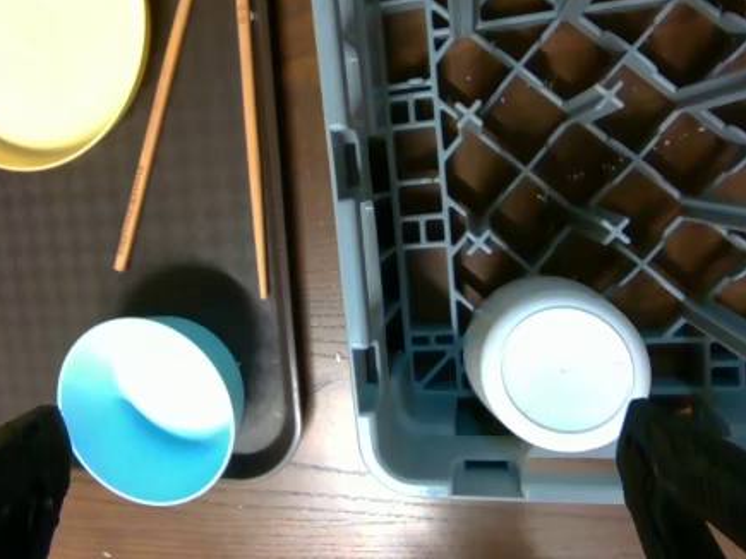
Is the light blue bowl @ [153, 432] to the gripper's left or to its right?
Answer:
left
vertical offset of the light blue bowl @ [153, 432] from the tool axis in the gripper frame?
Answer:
19.9 cm down
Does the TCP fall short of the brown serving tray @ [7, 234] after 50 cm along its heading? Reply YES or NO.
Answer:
NO
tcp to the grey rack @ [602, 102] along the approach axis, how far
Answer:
15.2 cm
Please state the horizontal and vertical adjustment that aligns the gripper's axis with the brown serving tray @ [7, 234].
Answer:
23.4 cm to the left, then 8.4 cm down
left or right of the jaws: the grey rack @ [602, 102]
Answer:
right
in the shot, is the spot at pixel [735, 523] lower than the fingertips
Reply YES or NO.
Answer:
YES
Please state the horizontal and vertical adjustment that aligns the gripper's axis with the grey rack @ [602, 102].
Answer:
10.6 cm to the right, then 3.2 cm up
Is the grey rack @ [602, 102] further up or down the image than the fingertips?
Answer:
up
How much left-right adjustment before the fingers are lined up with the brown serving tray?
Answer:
23.4 cm to the left
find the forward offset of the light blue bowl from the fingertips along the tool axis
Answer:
21.7 cm
